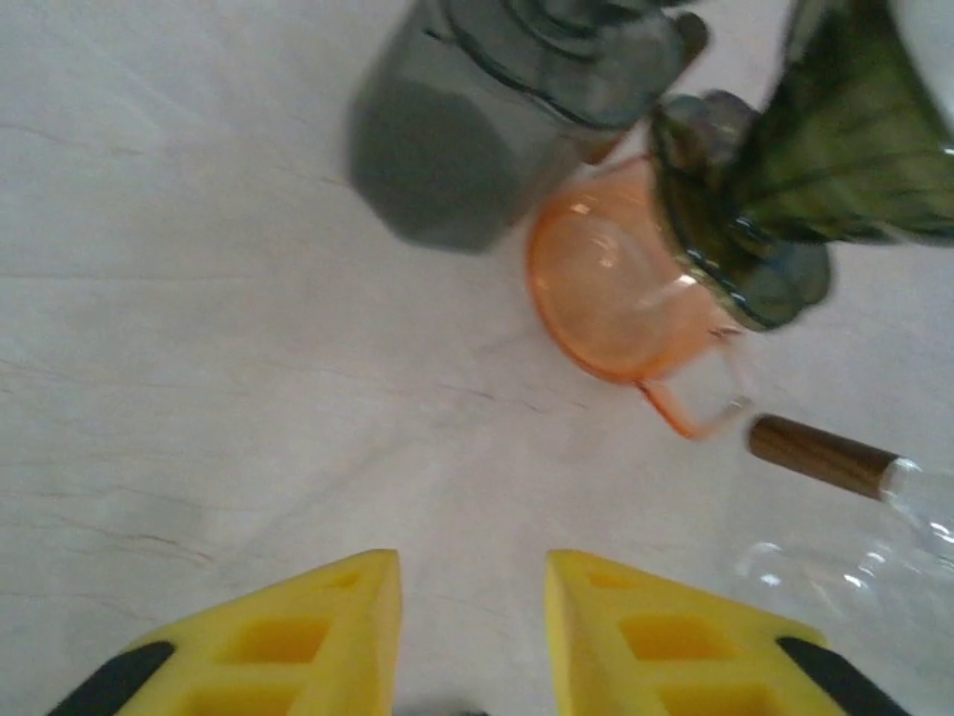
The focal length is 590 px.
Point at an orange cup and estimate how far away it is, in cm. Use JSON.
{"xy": [617, 302], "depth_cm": 29.9}
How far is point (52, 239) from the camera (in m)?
0.19
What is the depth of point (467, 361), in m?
0.25
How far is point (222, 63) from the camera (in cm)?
23.4
